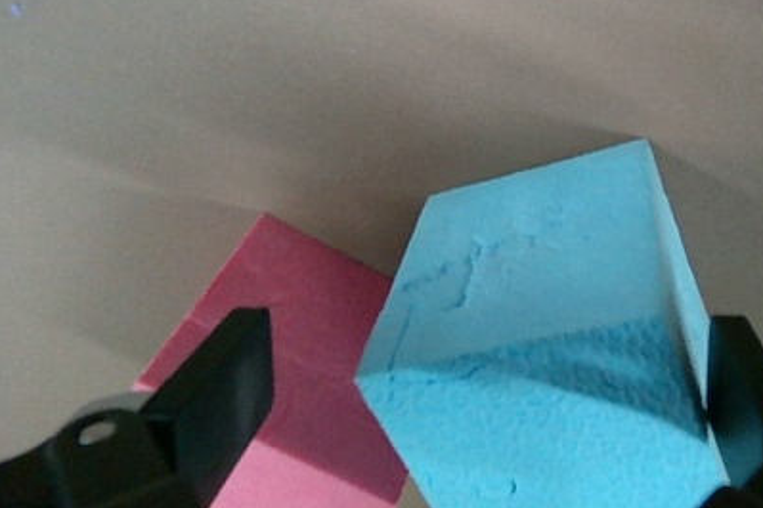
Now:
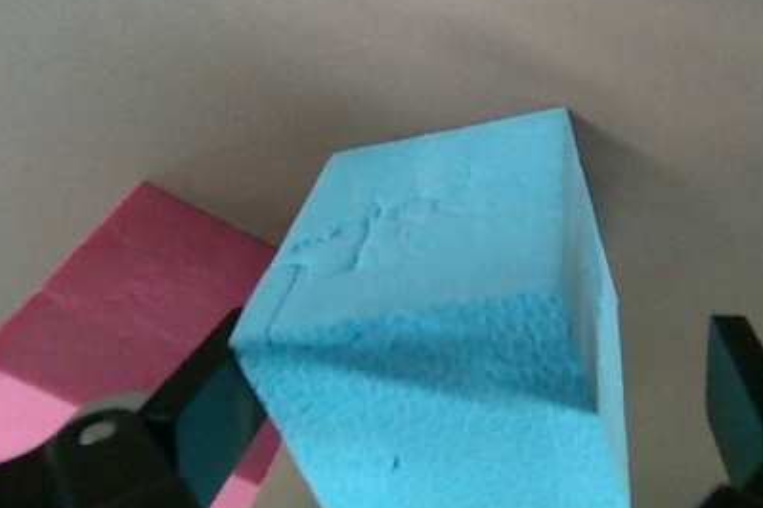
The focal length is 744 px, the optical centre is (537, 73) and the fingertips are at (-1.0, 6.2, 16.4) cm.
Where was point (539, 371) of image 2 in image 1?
[646, 395]
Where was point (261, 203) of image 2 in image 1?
[368, 232]
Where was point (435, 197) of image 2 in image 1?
[531, 233]
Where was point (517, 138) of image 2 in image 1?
[603, 172]
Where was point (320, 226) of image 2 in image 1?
[426, 265]
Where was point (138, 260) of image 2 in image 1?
[269, 289]
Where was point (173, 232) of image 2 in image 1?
[295, 261]
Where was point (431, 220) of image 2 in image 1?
[530, 256]
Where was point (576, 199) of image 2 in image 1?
[665, 229]
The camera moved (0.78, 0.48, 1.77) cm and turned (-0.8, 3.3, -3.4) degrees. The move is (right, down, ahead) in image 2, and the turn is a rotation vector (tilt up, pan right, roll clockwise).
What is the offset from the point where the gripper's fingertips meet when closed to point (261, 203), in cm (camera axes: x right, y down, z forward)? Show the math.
In image 1: (368, 232)
Lens distortion: small
Corrected for the turn = (368, 232) rotated by (0.8, -3.3, 3.4) degrees = (314, 212)
Disparity in x = 314 − 261 = 53 px
Pixels from centre = 314 − 537 = -223 px
Depth = (focal length × move right − pixels from centre × move ahead) / disparity = (744 × 0.78 − (-223) × 1.77) / 53 = (580.32 − (-394.71)) / 53 = 975.03 / 53 = 18.4 cm
Right of the camera = (x − centre x) × depth / focal length = (261 − 537) × 18.4 / 744 = -6.8 cm
Down from the camera = (y − centre y) × depth / focal length = (203 − 73) × 18.4 / 744 = 3.2 cm
From the fingertips = (right, down, depth) − fingertips = (-6.8, 3.2, 18.4) − (-1.0, 6.2, 16.4) = (-5.8, -3.0, 2.0) cm
Between the fingers? no
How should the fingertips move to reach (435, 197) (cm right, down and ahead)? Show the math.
In image 1: (531, 233)
Lens distortion: small
Corrected for the turn = (531, 233) rotated by (0.8, -3.3, 3.4) degrees = (479, 221)
Disparity in x = 479 − 435 = 44 px
Pixels from centre = 479 − 537 = -58 px
Depth = (focal length × move right − pixels from centre × move ahead) / disparity = (744 × 0.78 − (-58) × 1.77) / 44 = (580.32 − (-102.66)) / 44 = 682.98 / 44 = 15.5 cm
Right of the camera = (x − centre x) × depth / focal length = (435 − 537) × 15.5 / 744 = -2.1 cm
Down from the camera = (y − centre y) × depth / focal length = (197 − 73) × 15.5 / 744 = 2.6 cm
From the fingertips = (right, down, depth) − fingertips = (-2.1, 2.6, 15.5) − (-1.0, 6.2, 16.4) = (-1.1, -3.6, -0.9) cm
Between the fingers? no
